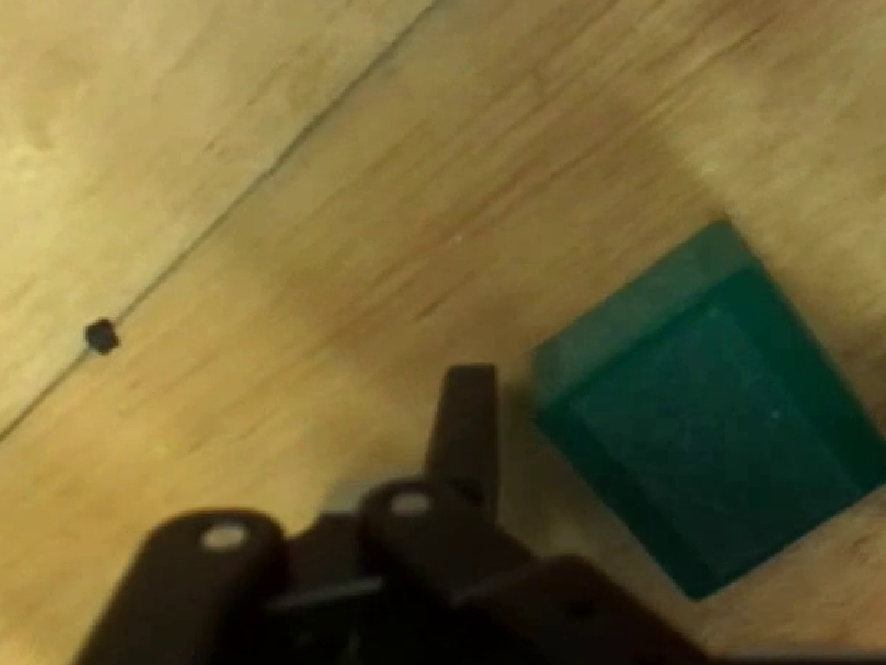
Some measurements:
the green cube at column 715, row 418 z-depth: 148 millimetres.
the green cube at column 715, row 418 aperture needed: 38 millimetres.
